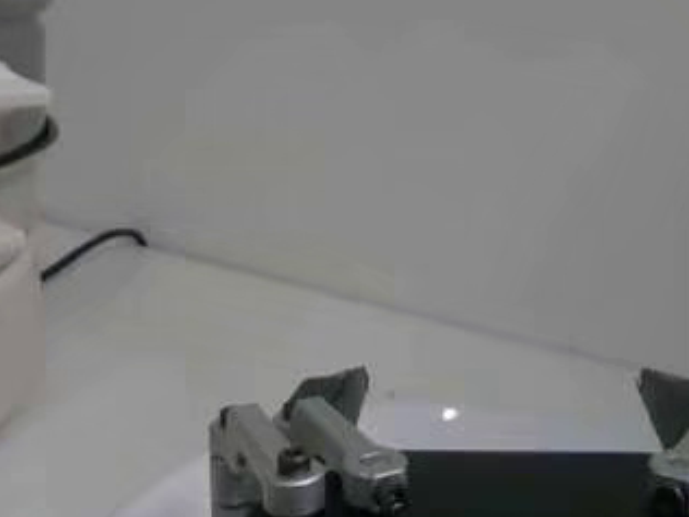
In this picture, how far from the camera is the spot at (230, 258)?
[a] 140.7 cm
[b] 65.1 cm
[b] 65.1 cm
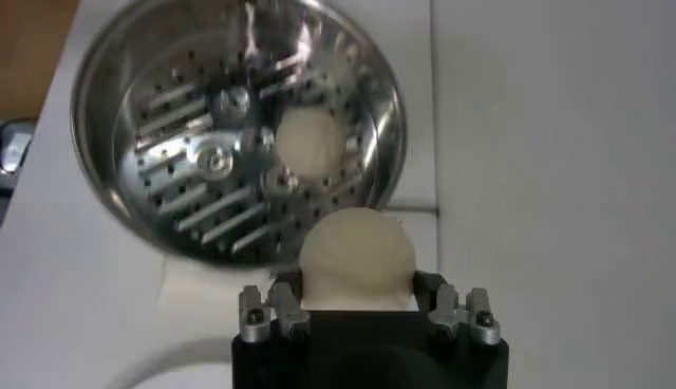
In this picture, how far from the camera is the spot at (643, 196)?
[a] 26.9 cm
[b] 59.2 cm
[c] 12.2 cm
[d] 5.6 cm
[a] 26.9 cm
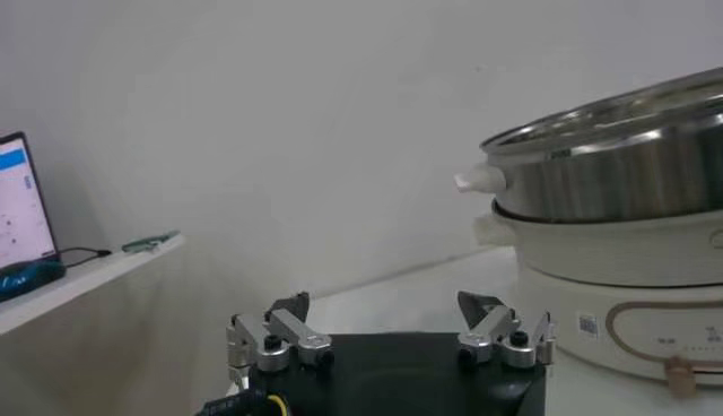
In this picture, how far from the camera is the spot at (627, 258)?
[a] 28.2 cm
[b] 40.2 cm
[a] 28.2 cm
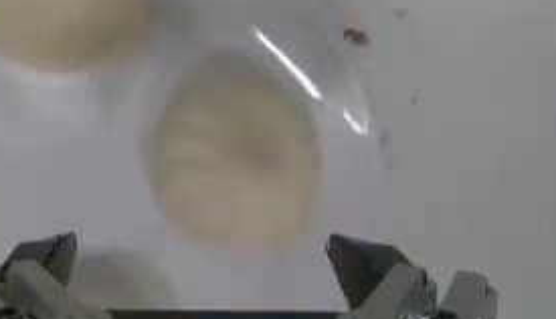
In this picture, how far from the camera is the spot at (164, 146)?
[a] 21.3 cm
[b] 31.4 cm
[b] 31.4 cm
